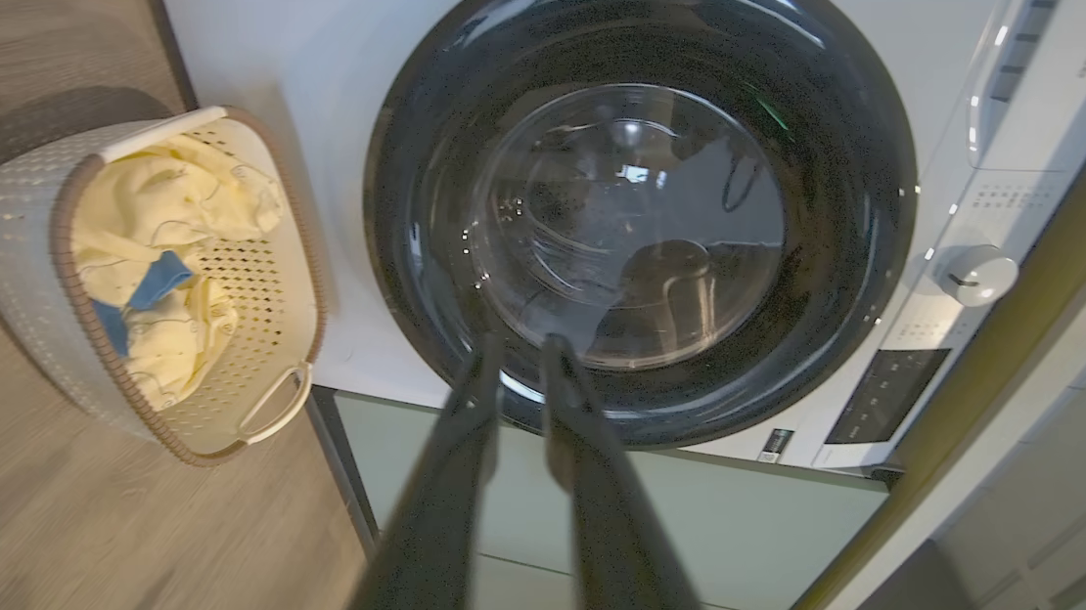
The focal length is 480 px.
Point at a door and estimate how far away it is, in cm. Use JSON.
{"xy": [644, 194], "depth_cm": 45.6}
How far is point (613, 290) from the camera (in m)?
0.514
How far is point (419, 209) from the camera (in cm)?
45.7
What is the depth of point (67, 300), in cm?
29.8
